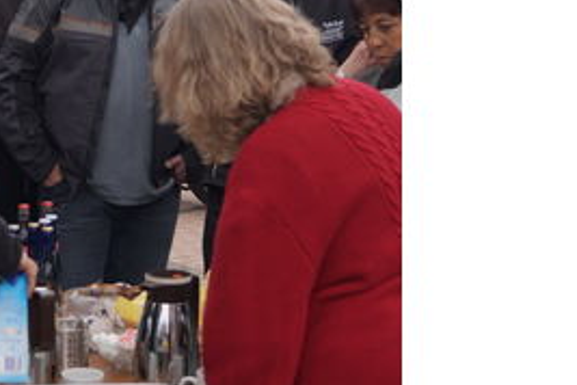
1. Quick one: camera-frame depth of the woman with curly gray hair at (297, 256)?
Estimated at 123.0 inches.
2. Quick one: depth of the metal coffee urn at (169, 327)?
Estimated at 141.1 inches.
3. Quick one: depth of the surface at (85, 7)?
Estimated at 205.7 inches.
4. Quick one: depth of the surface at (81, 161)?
Estimated at 204.3 inches.
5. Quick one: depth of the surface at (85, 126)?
Estimated at 204.2 inches.
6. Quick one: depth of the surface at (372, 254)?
Estimated at 125.7 inches.
